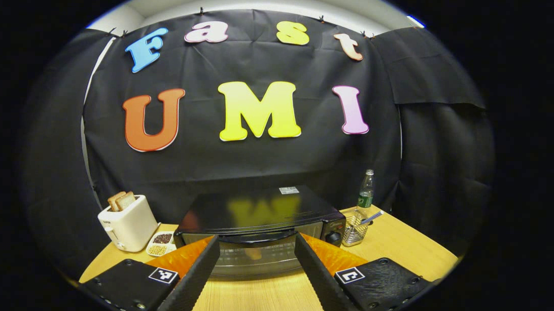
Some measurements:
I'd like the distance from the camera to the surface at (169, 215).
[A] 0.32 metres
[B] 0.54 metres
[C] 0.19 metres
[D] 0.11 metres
[B] 0.54 metres
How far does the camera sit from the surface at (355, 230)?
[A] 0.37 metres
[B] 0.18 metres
[A] 0.37 metres
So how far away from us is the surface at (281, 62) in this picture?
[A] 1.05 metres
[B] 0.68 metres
[B] 0.68 metres
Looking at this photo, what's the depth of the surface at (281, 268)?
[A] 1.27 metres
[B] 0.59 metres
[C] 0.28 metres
[C] 0.28 metres
